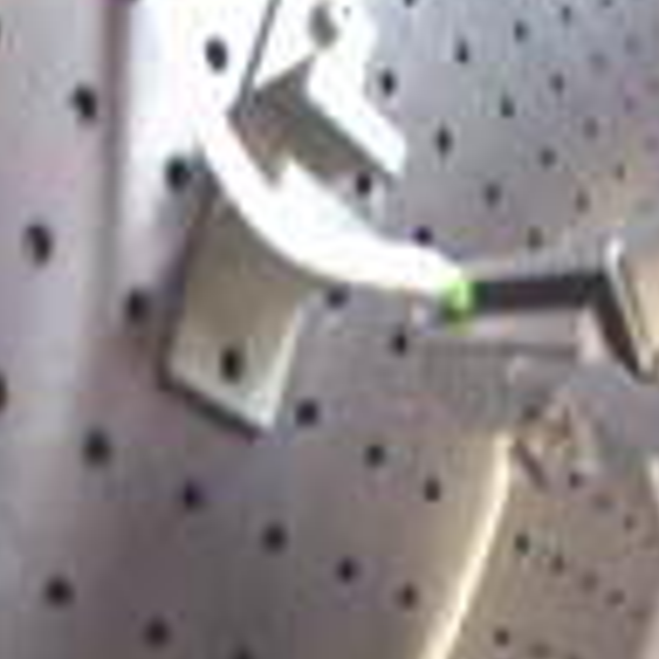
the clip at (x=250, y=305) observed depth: 16.7 centimeters
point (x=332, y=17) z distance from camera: 17.8 centimeters
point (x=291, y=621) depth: 17.8 centimeters
